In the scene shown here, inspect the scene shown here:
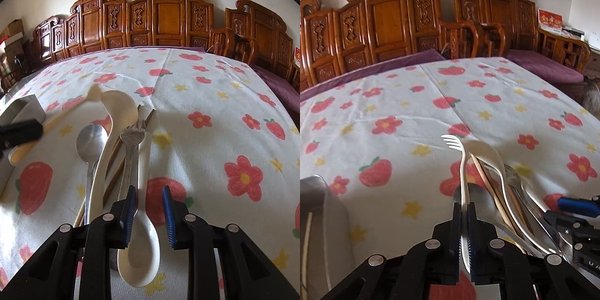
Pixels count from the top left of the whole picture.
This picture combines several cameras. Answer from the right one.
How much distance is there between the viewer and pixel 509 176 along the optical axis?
0.666ft

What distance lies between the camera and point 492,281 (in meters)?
0.06

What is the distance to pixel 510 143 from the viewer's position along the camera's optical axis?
0.27 metres

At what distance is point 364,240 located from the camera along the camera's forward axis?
6.52 inches

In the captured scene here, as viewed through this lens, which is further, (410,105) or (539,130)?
(410,105)

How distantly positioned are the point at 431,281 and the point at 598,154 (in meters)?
0.33

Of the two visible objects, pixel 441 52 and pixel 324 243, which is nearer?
pixel 324 243

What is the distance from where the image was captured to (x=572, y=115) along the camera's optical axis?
33.6 cm

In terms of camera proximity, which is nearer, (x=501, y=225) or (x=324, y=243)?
(x=324, y=243)

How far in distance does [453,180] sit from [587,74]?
1.51 meters

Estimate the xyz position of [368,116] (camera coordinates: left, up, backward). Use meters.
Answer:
(0.166, 0.071, -0.340)

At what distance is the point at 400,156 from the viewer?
255 mm

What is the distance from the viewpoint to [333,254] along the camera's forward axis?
0.11 metres

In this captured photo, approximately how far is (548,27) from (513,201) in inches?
67.07

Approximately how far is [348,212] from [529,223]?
212 millimetres

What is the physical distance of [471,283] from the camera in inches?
5.29

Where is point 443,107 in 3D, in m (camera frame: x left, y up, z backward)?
(0.013, 0.083, -0.348)
